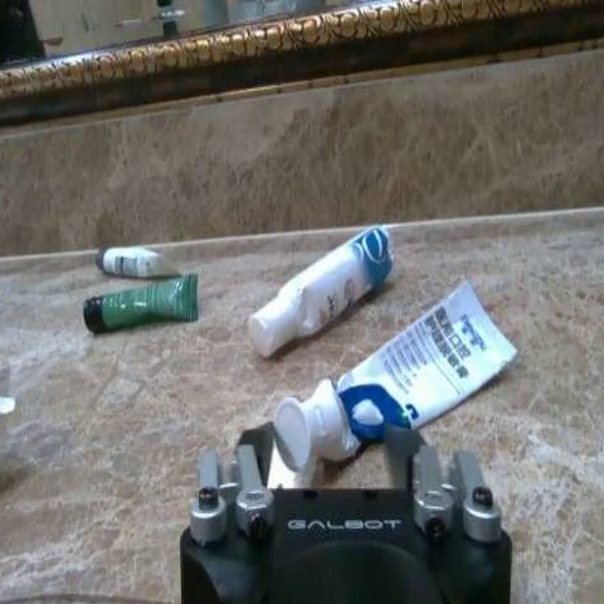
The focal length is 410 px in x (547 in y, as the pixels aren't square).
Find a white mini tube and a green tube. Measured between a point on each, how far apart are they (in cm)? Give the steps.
White mini tube: at (318, 295), depth ≈ 31.8 cm
Green tube: at (167, 301), depth ≈ 37.0 cm
Gap in the image plane ≈ 13.5 cm
Depth gap = 37.0 − 31.8 = 5.2 cm
Straight-line distance = √(gap in the image plane² + depth gap²) = √(13.5² + 5.2²) = 14.5 cm
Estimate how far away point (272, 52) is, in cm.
43.7
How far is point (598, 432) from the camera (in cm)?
22.4
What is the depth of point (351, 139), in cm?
46.1
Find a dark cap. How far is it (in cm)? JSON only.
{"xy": [92, 311], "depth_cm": 36.4}
